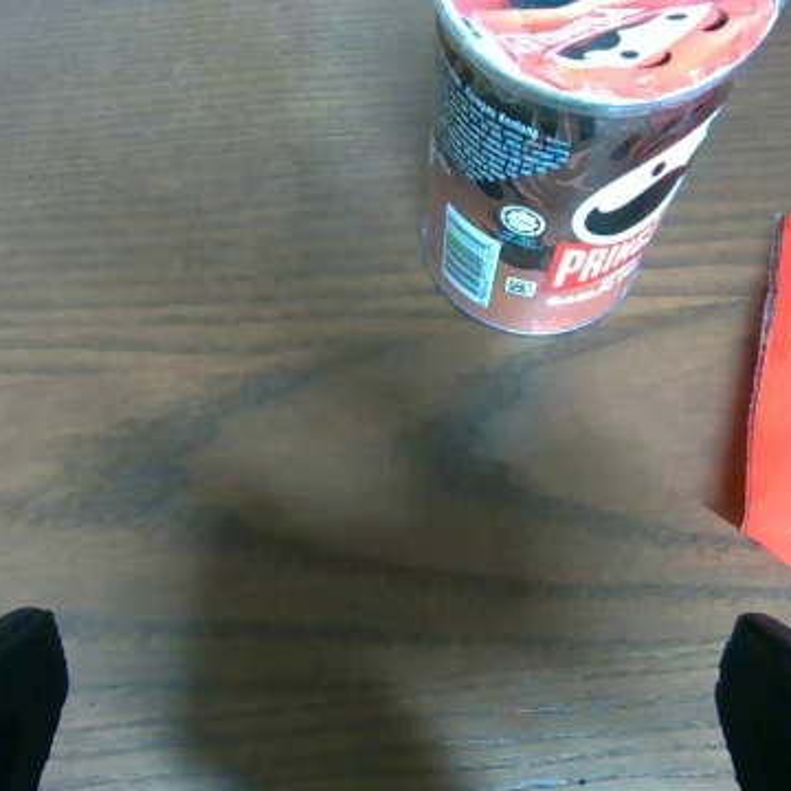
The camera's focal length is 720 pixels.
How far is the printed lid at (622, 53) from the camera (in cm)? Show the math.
True size ≈ 4.9 cm
Endpoints: (477, 53), (750, 53)
Size in the image = 750 − 477 = 273 px
Distance = focal length × true size / size in the image = 720 × 4.9 / 273 = 12.9 cm
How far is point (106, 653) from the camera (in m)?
0.188
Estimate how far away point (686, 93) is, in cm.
12.6
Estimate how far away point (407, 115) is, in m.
0.247
